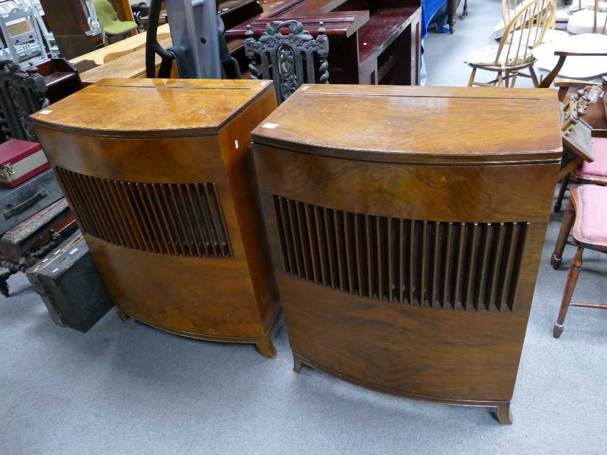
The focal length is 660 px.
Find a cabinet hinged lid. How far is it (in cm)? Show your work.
Location: (153, 108)
Opposite edges: (31, 117), (271, 90)
Span in the image = sqrt((271 - 31)**2 + (117 - 90)**2) = 242 px
Real span ~ 81.2 cm
Distance from the camera = focal length * real span / span in the image = 660 * 81.2 / 242 = 221.5 cm
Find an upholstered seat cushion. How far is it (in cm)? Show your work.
Location: (504, 56)
Opposite edges: (465, 59), (530, 55)
Span in the image = sqrt((530 - 465)**2 + (59 - 55)**2) = 65 px
Real span ~ 39.2 cm
Distance from the camera = focal length * real span / span in the image = 660 * 39.2 / 65 = 398.0 cm
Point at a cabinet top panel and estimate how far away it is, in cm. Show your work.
Location: (417, 123)
Opposite edges: (259, 125), (558, 125)
Span in the image = 558 - 259 = 299 px
Real span ~ 85.3 cm
Distance from the camera = focal length * real span / span in the image = 660 * 85.3 / 299 = 188.3 cm
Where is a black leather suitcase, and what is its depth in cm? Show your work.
Location: (71, 285)
Opposite edges: (56, 249), (88, 329)
Span in the image = sqrt((88 - 56)**2 + (329 - 249)**2) = 86 px
Real span ~ 35.3 cm
Distance from the camera = focal length * real span / span in the image = 660 * 35.3 / 86 = 270.9 cm
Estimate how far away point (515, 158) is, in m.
1.706
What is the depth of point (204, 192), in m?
2.150
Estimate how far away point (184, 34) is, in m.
2.516
